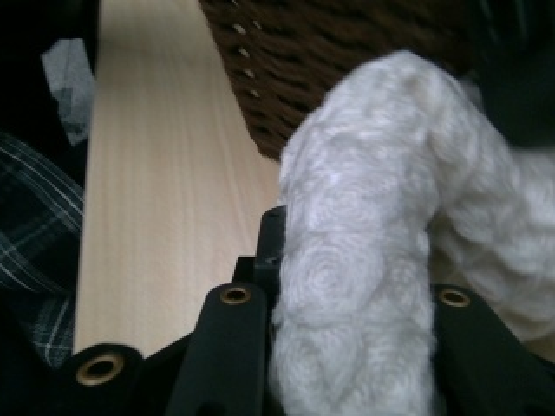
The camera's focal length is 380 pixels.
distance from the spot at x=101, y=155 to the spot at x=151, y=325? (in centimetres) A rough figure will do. Roughly 11 centimetres.
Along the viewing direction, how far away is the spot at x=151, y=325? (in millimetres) Roughly 166 millimetres.
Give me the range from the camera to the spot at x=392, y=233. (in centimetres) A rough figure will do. Roughly 7 centimetres.
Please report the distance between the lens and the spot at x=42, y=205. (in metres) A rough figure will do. Roughly 0.24 metres.
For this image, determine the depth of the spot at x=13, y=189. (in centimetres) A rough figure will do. Roughly 24 centimetres.
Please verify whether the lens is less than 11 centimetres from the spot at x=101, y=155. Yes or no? No.
